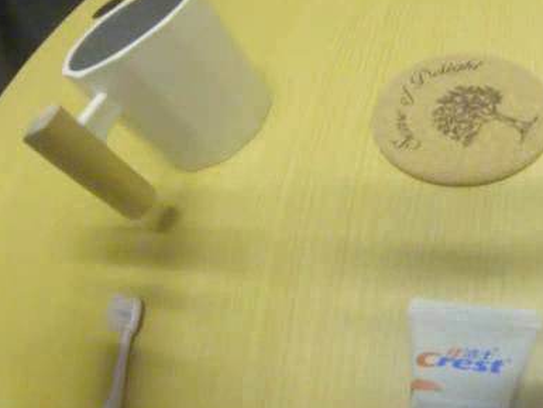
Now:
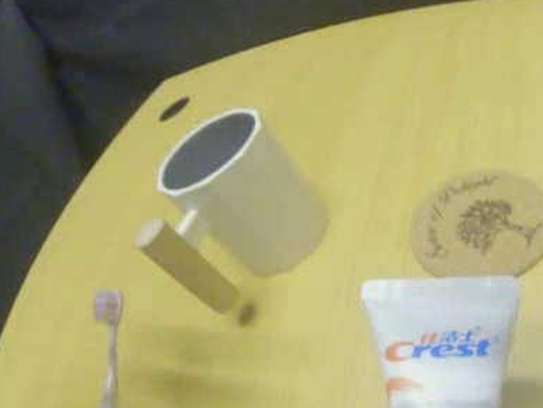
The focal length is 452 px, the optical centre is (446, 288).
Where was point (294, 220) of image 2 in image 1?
[230, 102]
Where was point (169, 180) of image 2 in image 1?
[77, 61]
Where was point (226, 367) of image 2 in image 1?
[143, 282]
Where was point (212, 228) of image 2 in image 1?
[124, 113]
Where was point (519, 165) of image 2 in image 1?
[510, 54]
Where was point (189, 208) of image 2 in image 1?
[96, 90]
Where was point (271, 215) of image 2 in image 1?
[203, 93]
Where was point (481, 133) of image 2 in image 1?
[464, 18]
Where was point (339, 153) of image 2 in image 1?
[291, 34]
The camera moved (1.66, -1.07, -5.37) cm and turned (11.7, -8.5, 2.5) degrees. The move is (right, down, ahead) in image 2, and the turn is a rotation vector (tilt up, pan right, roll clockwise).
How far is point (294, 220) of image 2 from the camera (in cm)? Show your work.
Match in image 1: (230, 102)
Lens distortion: too large to triangulate
Depth by eye ≈ 27.9 cm
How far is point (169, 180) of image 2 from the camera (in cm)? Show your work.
Match in image 1: (77, 61)
Lens distortion: too large to triangulate
Depth by eye ≈ 23.9 cm
